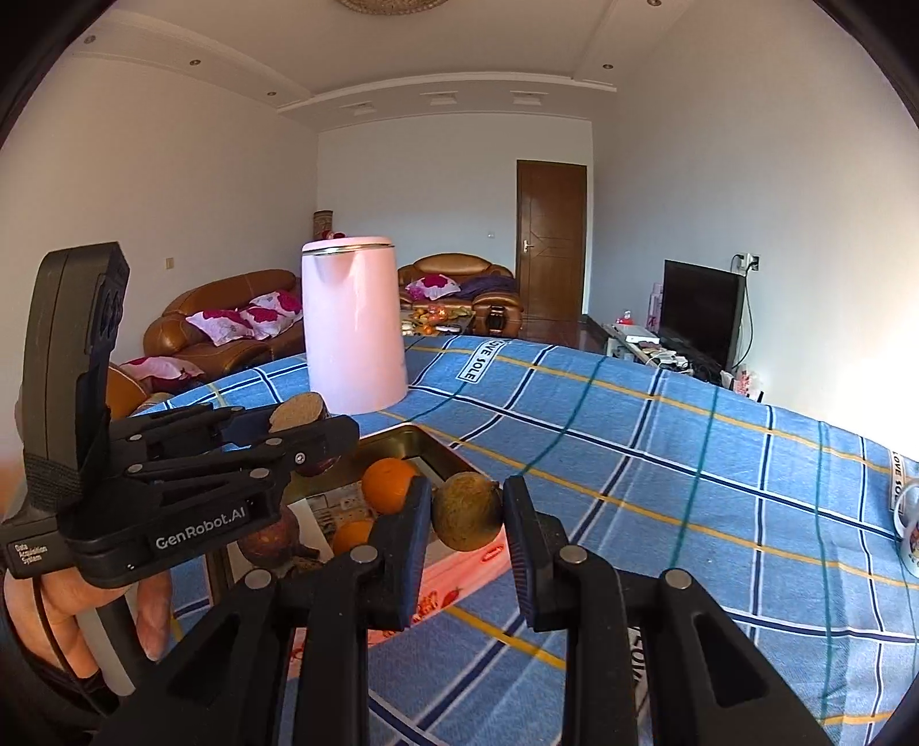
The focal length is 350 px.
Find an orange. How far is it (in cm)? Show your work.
Pixel: (384, 485)
Endpoints: (374, 509), (398, 458)
Span in pixels = √((398 − 374)² + (509 − 458)²) = 56 px
Actual span ≈ 4.4 cm
Depth = focal length × actual span / span in pixels = 350 × 4.4 / 56 = 27.5 cm
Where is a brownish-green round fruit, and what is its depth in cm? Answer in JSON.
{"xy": [467, 503], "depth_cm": 11.3}
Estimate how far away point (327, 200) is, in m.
3.861
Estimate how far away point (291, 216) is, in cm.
345.0
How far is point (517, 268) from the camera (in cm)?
416.3
